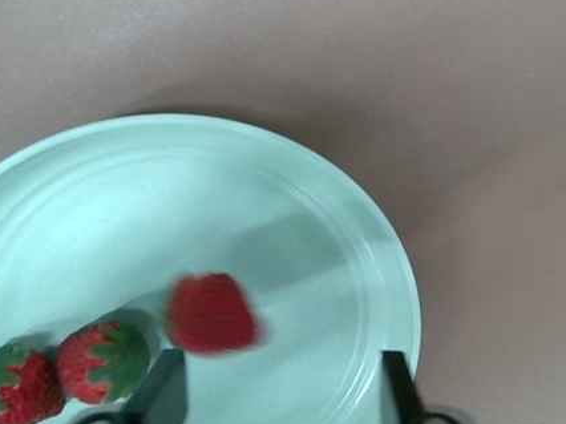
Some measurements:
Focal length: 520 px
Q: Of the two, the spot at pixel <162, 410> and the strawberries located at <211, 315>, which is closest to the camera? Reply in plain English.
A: Of the spot at pixel <162, 410> and the strawberries located at <211, 315>, nearest the camera position is the spot at pixel <162, 410>.
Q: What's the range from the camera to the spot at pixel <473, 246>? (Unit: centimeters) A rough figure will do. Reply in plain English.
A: From the lens, the spot at pixel <473, 246> is about 24 centimetres away.
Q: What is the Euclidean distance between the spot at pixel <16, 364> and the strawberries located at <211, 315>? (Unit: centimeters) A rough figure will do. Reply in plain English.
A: Measured in 3D, the distance from the spot at pixel <16, 364> to the strawberries located at <211, 315> is 8 centimetres.
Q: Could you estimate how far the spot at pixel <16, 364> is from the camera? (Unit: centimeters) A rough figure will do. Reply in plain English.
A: The scene depth at the spot at pixel <16, 364> is 21 centimetres.
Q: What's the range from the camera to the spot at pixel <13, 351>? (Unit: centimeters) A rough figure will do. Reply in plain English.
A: The depth of the spot at pixel <13, 351> is 21 centimetres.
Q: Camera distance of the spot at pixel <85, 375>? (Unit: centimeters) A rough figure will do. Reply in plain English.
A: The range from the camera to the spot at pixel <85, 375> is 21 centimetres.
